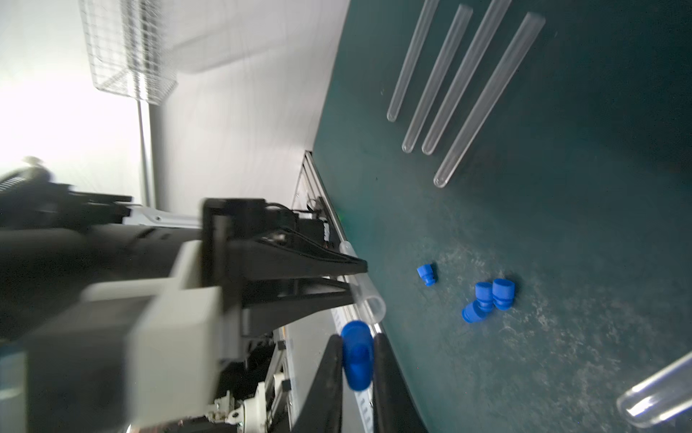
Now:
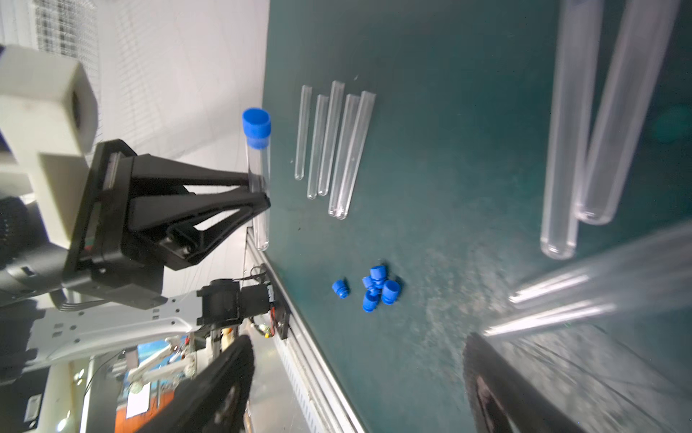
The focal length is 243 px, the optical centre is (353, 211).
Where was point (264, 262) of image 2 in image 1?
[321, 195]
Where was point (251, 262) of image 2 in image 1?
[305, 189]
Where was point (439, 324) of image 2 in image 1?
[597, 401]
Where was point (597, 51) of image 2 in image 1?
out of view
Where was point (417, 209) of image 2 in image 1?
[617, 237]
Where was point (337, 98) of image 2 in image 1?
[494, 15]
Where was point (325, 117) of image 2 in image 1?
[460, 41]
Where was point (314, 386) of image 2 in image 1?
hidden
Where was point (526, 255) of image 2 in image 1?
out of view
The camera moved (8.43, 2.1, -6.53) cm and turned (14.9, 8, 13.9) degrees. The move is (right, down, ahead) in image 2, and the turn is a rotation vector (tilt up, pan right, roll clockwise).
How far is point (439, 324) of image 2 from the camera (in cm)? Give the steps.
Same point in image 1: (597, 401)
Lens distortion: small, but non-square pixels can throw off triangulation
Depth ≈ 20.9 cm
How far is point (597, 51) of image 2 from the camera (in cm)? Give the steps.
Same point in image 1: out of view, so can't triangulate
Depth ≈ 13.5 cm
